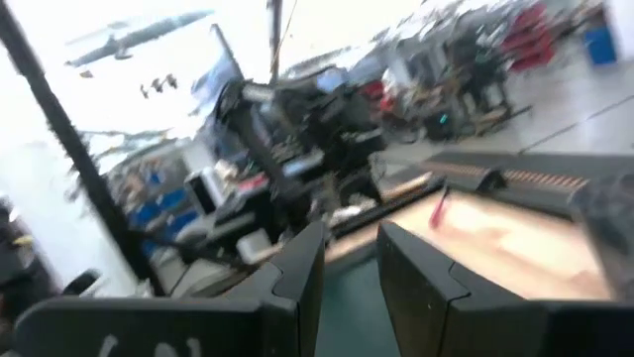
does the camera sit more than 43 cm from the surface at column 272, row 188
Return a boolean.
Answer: true
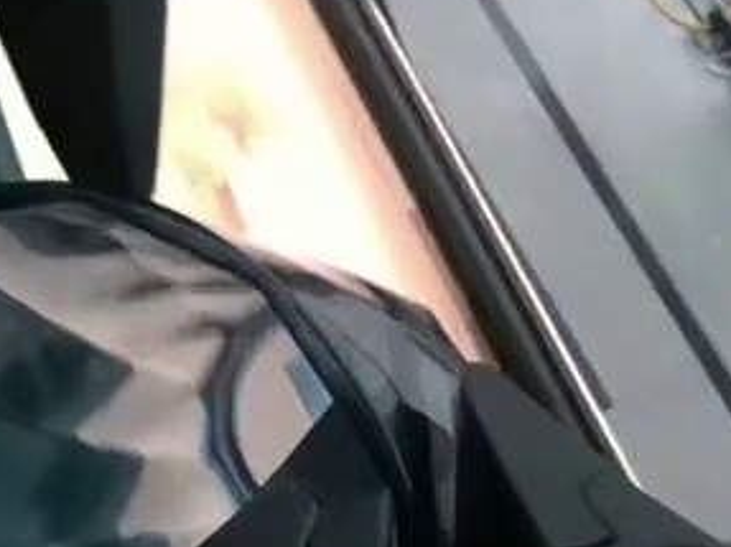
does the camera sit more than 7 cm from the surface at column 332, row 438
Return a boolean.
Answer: true
